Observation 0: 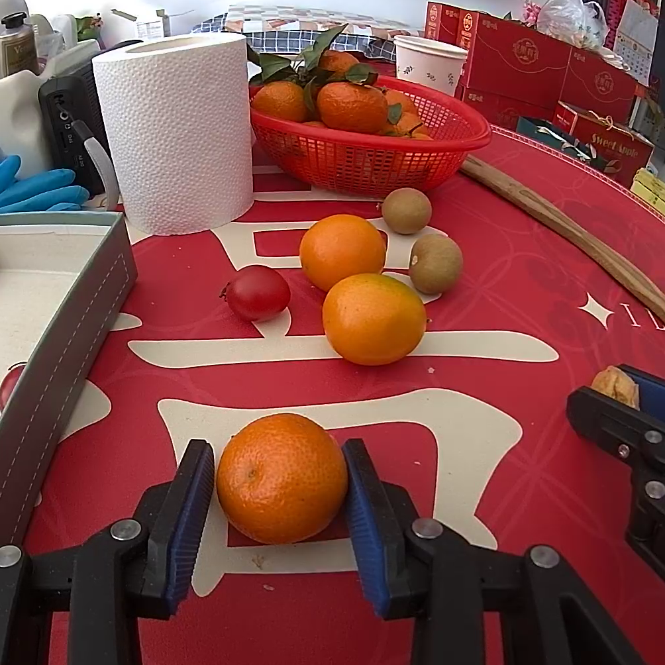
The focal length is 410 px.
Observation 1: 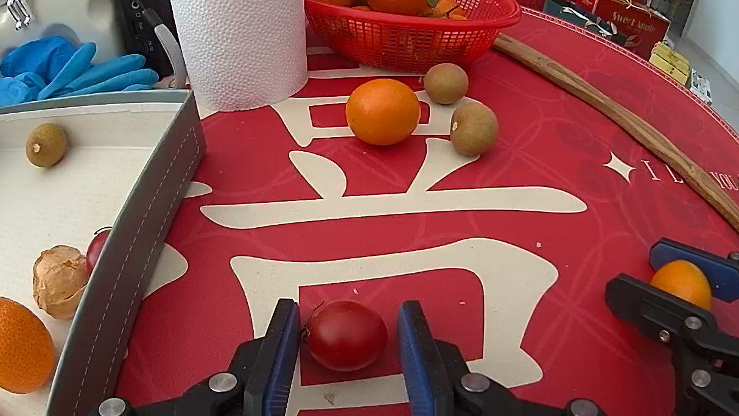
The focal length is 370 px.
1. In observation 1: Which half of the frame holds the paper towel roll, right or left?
Left.
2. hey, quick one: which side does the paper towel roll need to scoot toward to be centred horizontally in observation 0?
Right.
